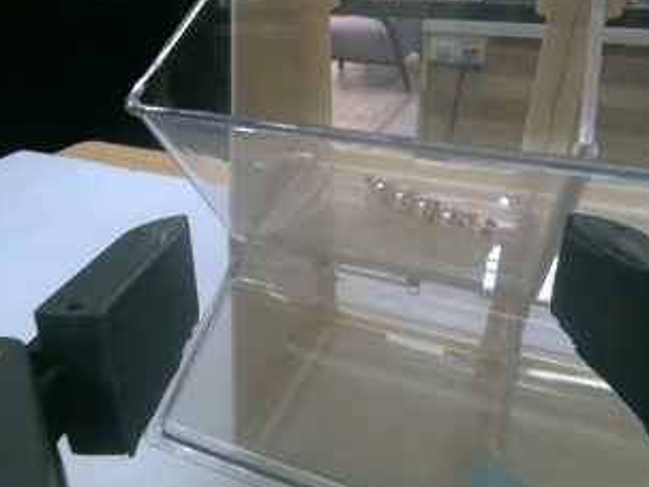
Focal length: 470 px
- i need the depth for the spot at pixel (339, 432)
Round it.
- 27 cm
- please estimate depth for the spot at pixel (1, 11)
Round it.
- 122 cm
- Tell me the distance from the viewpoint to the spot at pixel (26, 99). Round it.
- 132 cm
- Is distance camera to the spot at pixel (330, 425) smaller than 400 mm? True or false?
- true
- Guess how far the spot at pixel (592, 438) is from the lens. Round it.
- 27 cm
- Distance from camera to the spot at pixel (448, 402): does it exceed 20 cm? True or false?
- true
